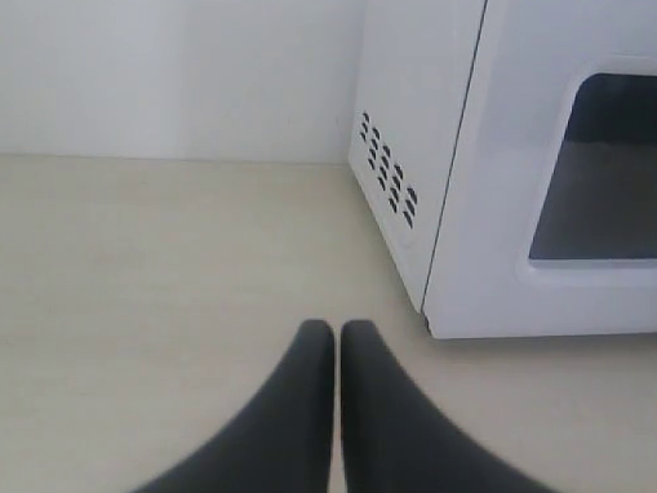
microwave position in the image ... <447, 201>
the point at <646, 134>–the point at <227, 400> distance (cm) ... 28.8
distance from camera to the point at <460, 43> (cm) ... 36.2
